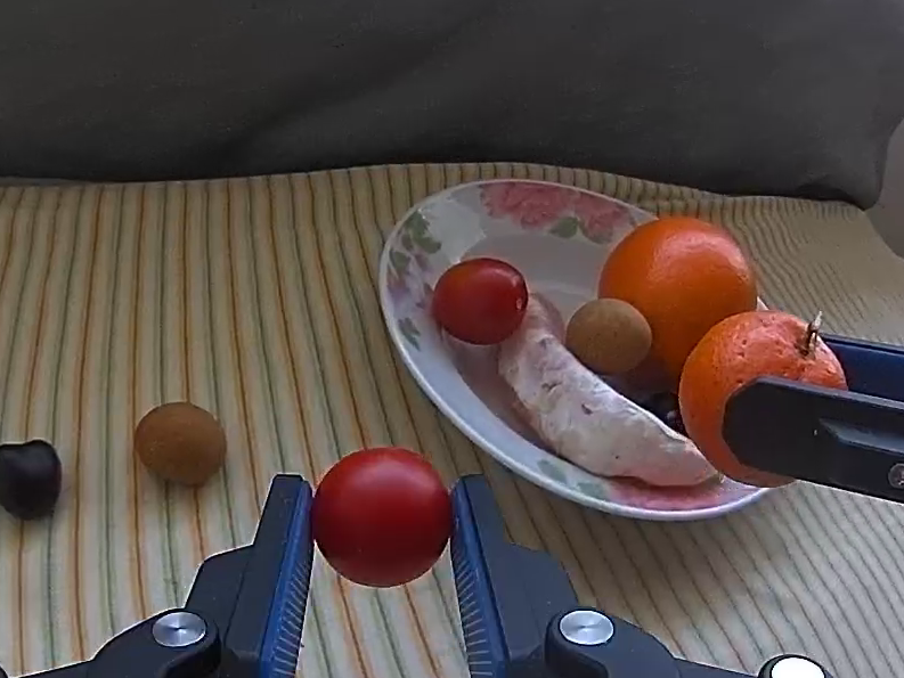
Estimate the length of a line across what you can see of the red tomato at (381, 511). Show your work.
Actual span ≈ 2.4 cm
Opposite edges: (381, 448), (381, 586)
Span in the image = 586 - 448 = 138 px
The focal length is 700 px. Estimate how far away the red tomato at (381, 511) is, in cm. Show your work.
Depth = focal length · actual span / span in the image = 700 · 2.4 / 138 = 12.2 cm
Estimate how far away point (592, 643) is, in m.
0.075
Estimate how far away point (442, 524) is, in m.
0.116
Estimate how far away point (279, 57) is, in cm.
28.2
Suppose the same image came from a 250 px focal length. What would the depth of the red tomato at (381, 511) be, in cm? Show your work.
Depth = focal length · actual span / span in the image = 250 · 2.4 / 138 = 4.3 cm
